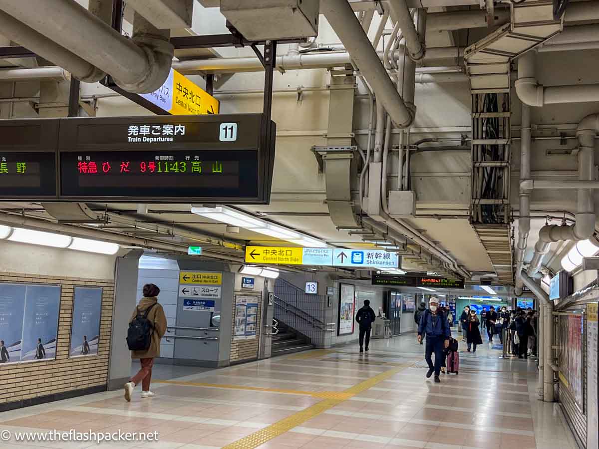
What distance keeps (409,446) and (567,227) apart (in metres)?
3.19

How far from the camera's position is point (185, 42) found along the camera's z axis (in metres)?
2.71

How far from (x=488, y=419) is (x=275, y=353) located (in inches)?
362

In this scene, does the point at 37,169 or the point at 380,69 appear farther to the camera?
the point at 37,169

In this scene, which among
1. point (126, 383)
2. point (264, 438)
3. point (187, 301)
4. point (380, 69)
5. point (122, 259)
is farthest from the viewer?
point (187, 301)

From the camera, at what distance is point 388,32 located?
13.9ft

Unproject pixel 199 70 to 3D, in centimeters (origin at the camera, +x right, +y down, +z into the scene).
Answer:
(-71, -110, 426)

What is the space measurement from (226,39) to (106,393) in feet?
27.4

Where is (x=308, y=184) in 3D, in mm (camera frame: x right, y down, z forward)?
(71, -326, 4855)

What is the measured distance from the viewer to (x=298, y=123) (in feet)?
15.3

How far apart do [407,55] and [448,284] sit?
14.1 meters

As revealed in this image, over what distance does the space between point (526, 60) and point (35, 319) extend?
7507 millimetres

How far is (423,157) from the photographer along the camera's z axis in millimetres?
4422

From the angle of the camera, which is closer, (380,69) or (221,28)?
(380,69)

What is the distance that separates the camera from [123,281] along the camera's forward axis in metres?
10.4

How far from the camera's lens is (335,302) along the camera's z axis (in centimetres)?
2108

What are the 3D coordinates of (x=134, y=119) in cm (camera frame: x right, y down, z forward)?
(-83, -52, 299)

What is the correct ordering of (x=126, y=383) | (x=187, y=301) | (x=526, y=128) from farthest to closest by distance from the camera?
(x=187, y=301) → (x=126, y=383) → (x=526, y=128)

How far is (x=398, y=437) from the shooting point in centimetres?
709

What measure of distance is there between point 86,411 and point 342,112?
5775 millimetres

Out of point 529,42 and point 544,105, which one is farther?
point 544,105

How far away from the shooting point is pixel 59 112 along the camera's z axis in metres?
4.77

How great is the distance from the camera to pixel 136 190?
2.96m
